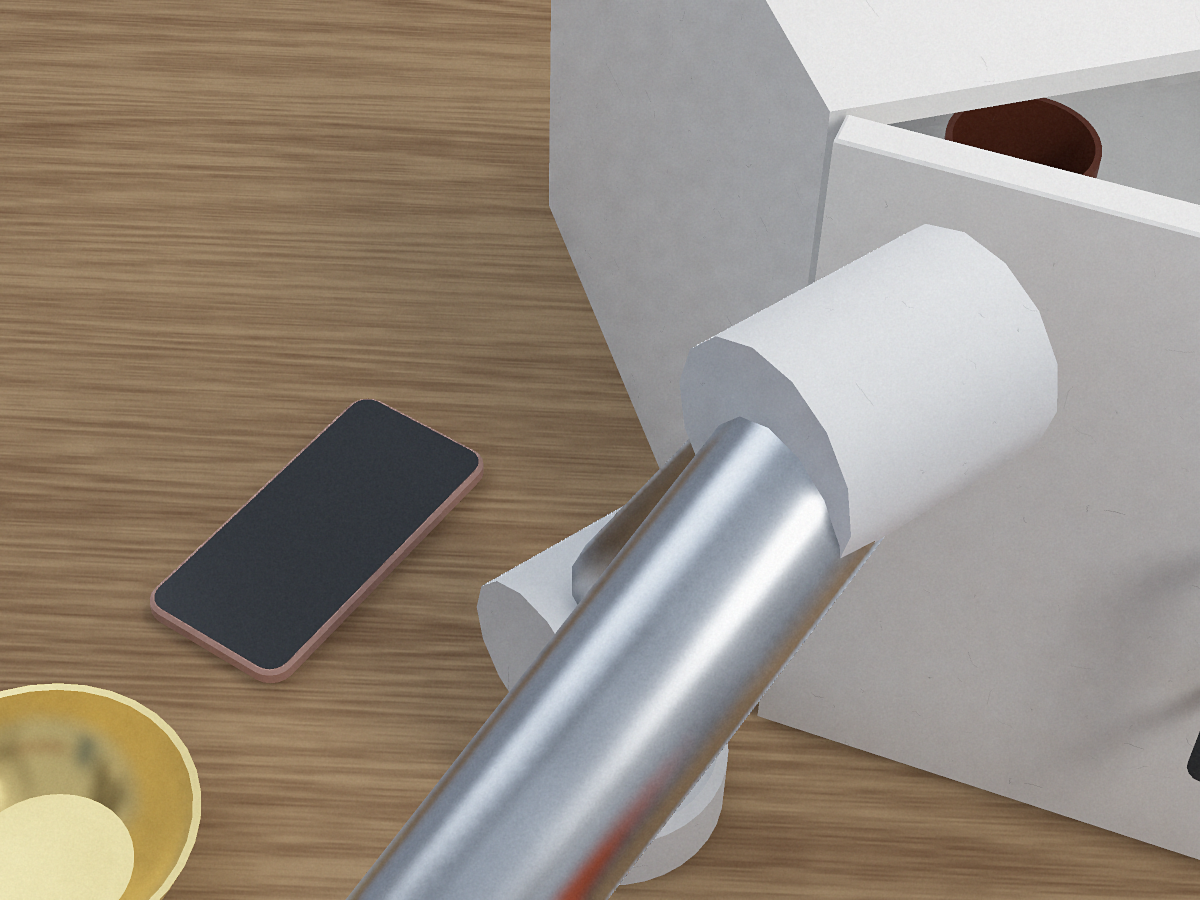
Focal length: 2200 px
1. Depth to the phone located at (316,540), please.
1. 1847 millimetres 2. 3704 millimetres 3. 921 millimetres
3. 921 millimetres
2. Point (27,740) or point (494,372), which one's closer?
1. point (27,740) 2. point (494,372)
1. point (27,740)
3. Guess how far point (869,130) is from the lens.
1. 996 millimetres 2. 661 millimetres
2. 661 millimetres
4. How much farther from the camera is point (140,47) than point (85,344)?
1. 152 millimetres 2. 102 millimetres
1. 152 millimetres
